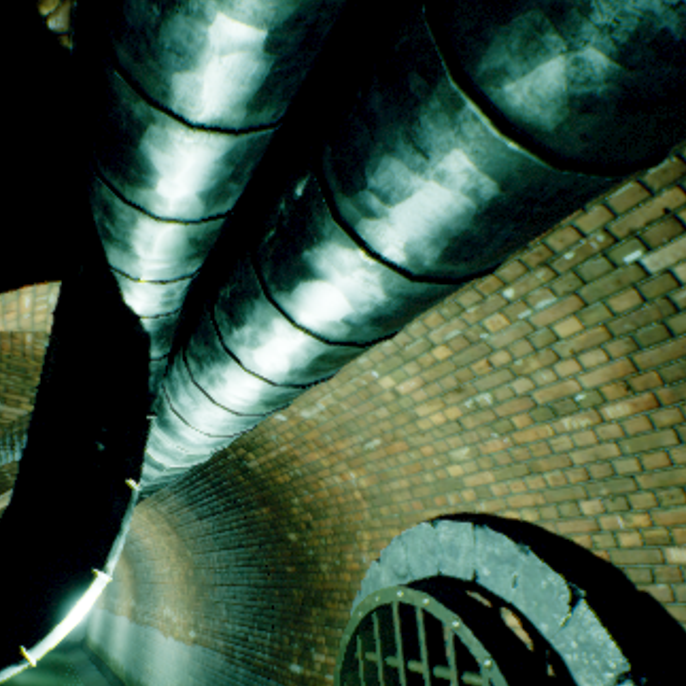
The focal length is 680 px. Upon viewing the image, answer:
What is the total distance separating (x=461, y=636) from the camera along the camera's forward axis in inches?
150

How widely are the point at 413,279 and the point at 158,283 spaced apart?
136 centimetres

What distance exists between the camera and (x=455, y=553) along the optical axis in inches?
176

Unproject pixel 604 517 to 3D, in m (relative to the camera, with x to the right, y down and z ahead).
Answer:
(1.33, 0.94, 3.71)

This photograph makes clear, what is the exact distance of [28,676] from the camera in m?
18.5

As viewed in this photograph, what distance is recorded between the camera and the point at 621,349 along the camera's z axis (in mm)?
3301

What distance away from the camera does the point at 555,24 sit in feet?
4.04

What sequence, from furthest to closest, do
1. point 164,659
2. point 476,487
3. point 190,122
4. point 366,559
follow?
point 164,659
point 366,559
point 476,487
point 190,122

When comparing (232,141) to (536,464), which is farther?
(536,464)

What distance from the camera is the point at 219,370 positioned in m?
2.81

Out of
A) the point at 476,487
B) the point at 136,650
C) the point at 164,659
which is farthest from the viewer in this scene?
the point at 136,650

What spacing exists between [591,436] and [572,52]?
8.91 ft

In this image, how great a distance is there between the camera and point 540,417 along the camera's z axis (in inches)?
151

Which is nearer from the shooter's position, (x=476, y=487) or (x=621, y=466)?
(x=621, y=466)

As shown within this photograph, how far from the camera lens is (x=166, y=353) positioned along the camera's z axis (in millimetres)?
3388

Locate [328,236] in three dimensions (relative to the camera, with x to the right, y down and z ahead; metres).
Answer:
(-0.06, -0.26, 1.86)

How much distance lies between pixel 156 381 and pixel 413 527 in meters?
2.40

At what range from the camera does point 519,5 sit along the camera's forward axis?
4.09ft

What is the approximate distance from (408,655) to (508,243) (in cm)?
359

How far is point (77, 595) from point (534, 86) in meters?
2.78

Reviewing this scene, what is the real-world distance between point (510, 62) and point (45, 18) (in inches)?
58.8

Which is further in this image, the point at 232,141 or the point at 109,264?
the point at 109,264

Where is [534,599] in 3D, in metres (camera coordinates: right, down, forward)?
(1.04, 1.45, 3.82)
